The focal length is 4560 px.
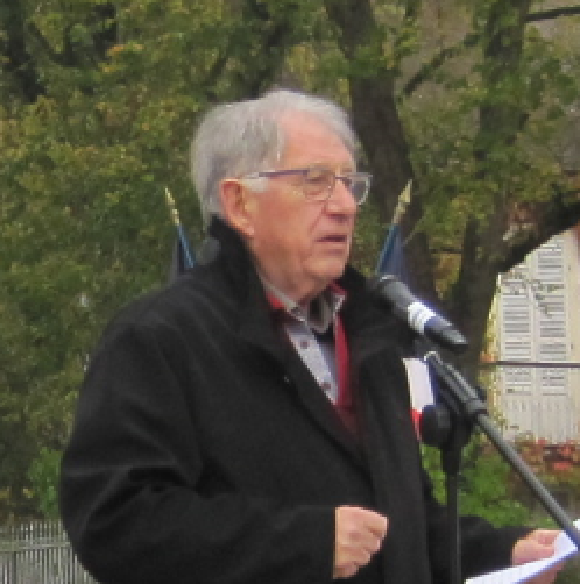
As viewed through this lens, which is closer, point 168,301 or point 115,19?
point 168,301

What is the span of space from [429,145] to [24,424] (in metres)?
16.5

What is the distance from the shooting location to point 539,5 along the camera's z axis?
3905 centimetres

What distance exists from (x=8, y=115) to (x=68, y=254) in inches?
57.9

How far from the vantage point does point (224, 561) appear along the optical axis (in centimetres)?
691

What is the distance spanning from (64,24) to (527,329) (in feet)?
89.4

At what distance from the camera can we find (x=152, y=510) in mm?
6987

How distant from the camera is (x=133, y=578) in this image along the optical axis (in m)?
6.98

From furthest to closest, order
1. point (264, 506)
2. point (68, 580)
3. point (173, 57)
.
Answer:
point (68, 580) > point (173, 57) > point (264, 506)

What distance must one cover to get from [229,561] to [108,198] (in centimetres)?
2886

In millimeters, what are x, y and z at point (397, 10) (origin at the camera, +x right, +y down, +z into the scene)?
(905, -2380, 38552)

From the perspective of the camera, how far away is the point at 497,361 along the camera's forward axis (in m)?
60.7

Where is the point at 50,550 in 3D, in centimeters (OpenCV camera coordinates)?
(-256, 276, 4869)

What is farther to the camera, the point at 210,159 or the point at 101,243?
the point at 101,243

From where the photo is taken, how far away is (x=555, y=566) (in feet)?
24.2

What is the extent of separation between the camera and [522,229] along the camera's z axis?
40.4 m

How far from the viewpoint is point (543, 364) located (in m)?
62.4

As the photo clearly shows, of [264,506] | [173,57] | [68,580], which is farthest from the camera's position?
[68,580]

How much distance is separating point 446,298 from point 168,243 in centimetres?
293

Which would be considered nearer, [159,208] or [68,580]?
[159,208]

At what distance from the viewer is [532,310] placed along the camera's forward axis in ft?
209

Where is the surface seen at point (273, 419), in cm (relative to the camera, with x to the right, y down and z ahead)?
(-3, 21, 738)

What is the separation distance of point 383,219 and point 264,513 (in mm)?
30594
